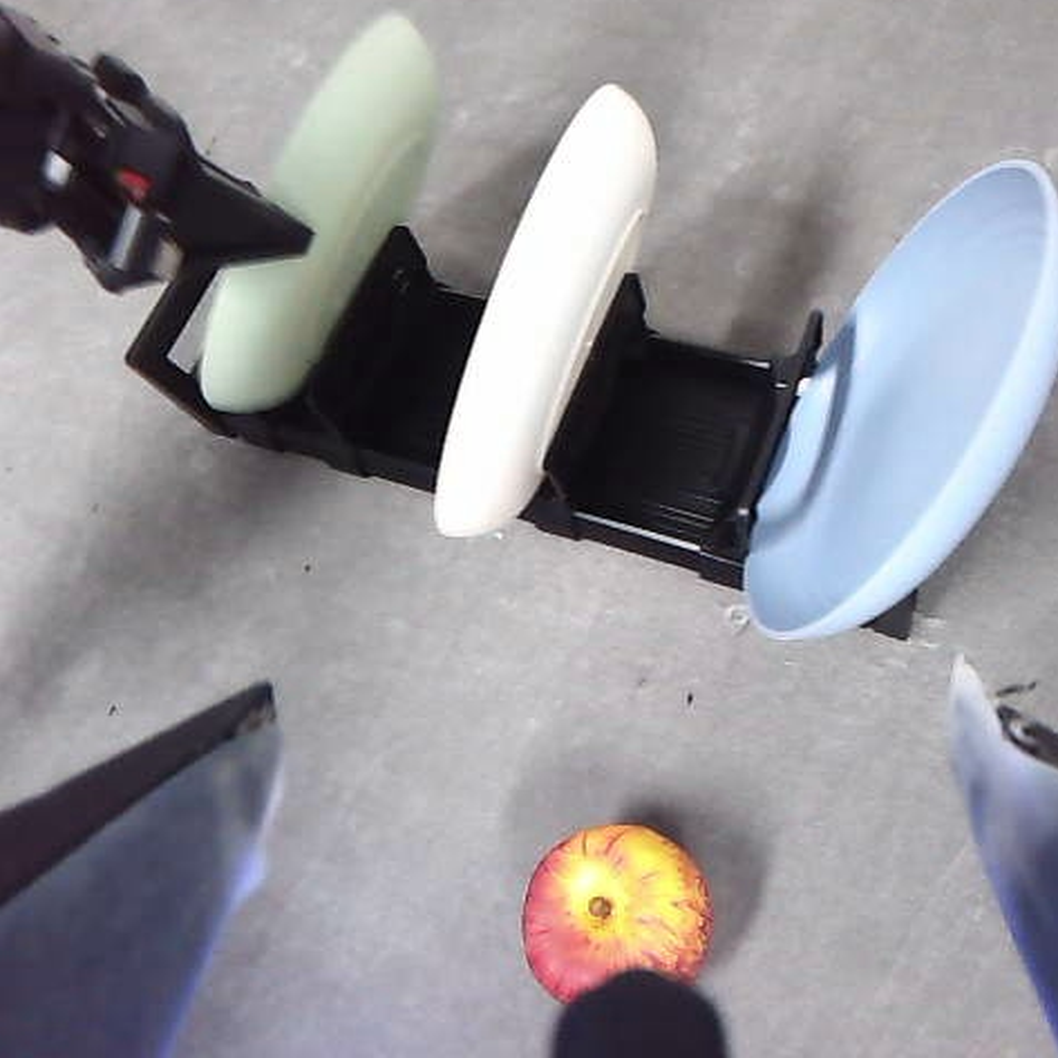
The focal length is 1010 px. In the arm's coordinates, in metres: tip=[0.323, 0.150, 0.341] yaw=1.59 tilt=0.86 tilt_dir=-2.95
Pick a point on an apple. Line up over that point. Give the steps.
Apple: pixel (618, 900)
Spot straight below the gripper: (763, 932)
Offset right in the image ≈ -0.051 m
Offset up in the image ≈ 0.006 m
Image right, in the arm's axes = (cos(yaw), sin(yaw)) = (cos(1.59), sin(1.59)) = (-0.019, 1.000)
Image up, in the arm's axes = (-sin(yaw), cos(yaw)) = (-1.000, -0.019)
Move = offset right · image right + offset up · image up = -0.051 · (-0.019, 1.000) + 0.006 · (-1.000, -0.019) = (-0.005, -0.051) m
Target = tip + move = (0.323, 0.150) + (-0.005, -0.051) = (0.318, 0.099) m
Length of the move = √((-0.005)² + (-0.051)²) = 0.051 m
Already lined up (within 0.02 m)? 0.051 ≥ 0.02, so no
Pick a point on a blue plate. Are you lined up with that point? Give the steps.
Blue plate: pixel (922, 403)
Spot straight below the gripper: (763, 932)
Offset right in the image ≈ 0.074 m
Offset up in the image ≈ 0.173 m
Image right, in the arm's axes = (cos(yaw), sin(yaw)) = (cos(1.59), sin(1.59)) = (-0.019, 1.000)
Image up, in the arm's axes = (-sin(yaw), cos(yaw)) = (-1.000, -0.019)
Move = offset right · image right + offset up · image up = 0.074 · (-0.019, 1.000) + 0.173 · (-1.000, -0.019) = (-0.174, 0.071) m
Target = tip + move = (0.323, 0.150) + (-0.174, 0.071) = (0.149, 0.221) m
Length of the move = √((-0.174)² + 0.071²) = 0.188 m
Lined up (within 0.02 m)? 0.188 ≥ 0.02, so no
